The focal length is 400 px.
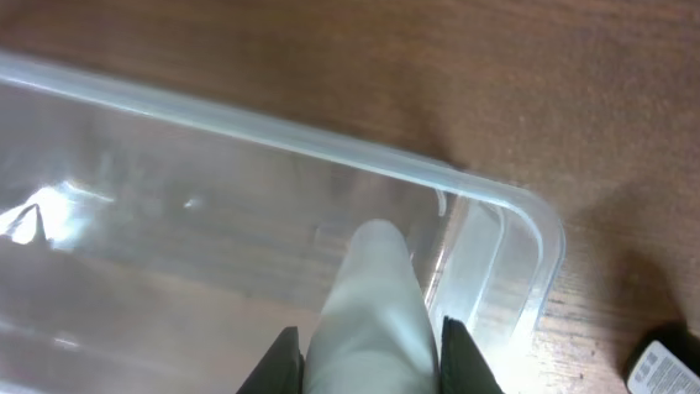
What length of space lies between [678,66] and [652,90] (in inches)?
0.61

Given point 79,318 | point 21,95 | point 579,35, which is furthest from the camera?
point 79,318

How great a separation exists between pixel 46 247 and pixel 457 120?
26.6cm

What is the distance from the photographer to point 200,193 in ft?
0.775

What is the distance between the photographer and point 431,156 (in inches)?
8.70

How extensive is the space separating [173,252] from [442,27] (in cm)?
20.3

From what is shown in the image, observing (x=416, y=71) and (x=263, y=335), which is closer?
(x=416, y=71)

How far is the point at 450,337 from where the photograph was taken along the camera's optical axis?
8.5 centimetres

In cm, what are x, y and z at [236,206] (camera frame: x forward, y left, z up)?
(23.7, 6.7, -0.6)

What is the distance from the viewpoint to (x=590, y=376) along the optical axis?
24.9 centimetres

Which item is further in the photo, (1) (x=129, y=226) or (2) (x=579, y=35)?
(1) (x=129, y=226)

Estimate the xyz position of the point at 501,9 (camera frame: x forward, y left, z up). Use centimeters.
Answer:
(20.0, -7.6, 9.4)

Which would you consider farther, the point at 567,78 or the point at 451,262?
the point at 451,262

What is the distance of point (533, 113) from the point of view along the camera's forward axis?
211 millimetres

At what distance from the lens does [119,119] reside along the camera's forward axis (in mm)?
228

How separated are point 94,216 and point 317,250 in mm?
141

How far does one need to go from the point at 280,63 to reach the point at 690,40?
0.673ft

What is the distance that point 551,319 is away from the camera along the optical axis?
0.241 meters

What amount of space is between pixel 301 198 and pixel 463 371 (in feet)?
0.559

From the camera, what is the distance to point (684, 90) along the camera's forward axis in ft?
0.667

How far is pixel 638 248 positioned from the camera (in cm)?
22.6

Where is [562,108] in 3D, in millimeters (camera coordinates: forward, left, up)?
(210, -111, 46)

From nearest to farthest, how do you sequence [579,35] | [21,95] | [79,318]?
[579,35] → [21,95] → [79,318]
